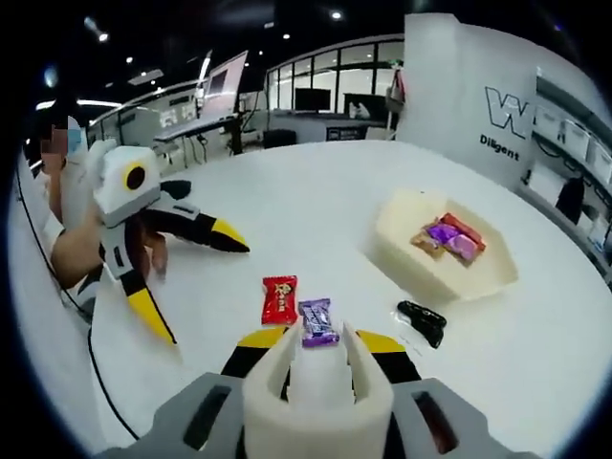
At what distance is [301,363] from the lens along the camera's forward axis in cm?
15.3

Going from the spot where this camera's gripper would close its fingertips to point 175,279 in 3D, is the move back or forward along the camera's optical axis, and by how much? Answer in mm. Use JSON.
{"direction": "forward", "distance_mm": 86}

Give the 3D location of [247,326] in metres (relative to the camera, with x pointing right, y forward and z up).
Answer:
(-0.070, 0.180, -0.089)

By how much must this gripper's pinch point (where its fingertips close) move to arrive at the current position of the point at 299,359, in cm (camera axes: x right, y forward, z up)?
(-2.7, 2.9, -5.3)

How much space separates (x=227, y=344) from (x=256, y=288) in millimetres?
87

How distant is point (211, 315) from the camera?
182 millimetres

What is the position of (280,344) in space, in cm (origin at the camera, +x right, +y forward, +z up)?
(-1.6, 8.1, -4.8)

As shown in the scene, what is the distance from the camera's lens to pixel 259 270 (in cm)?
26.2

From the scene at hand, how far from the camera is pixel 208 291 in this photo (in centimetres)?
21.1

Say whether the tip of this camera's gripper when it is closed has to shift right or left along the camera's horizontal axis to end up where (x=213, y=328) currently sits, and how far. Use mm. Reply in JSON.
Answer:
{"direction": "left", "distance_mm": 115}

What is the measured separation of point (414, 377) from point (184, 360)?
180 mm

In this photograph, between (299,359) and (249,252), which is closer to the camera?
(299,359)

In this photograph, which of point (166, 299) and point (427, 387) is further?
point (166, 299)

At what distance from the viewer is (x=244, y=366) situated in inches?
2.44

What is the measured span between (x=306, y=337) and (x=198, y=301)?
0.129 meters

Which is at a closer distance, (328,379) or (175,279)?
(328,379)

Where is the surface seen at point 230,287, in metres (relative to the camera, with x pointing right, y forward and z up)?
(-0.105, 0.226, -0.060)

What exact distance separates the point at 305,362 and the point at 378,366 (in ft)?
0.371

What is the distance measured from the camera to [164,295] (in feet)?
0.610

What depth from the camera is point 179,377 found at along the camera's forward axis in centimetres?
11.0

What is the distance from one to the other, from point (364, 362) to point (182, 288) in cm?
23.2

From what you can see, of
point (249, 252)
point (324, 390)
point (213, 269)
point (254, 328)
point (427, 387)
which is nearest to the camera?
point (427, 387)

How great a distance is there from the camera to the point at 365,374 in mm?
61

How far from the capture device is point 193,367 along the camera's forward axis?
12.4cm

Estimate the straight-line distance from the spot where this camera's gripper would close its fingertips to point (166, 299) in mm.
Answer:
197

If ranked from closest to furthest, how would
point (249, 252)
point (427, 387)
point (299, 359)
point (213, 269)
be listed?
1. point (427, 387)
2. point (299, 359)
3. point (213, 269)
4. point (249, 252)

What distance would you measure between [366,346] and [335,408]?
0.091 m
